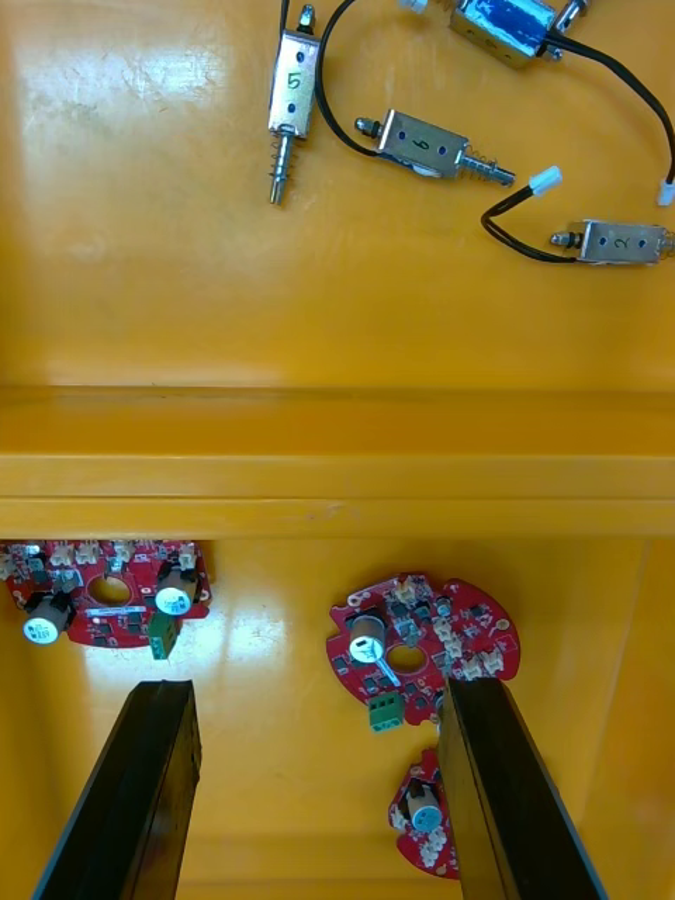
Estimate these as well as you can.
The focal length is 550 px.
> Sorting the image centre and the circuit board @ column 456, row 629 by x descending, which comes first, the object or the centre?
the object
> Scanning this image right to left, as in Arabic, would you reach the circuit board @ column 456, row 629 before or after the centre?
before
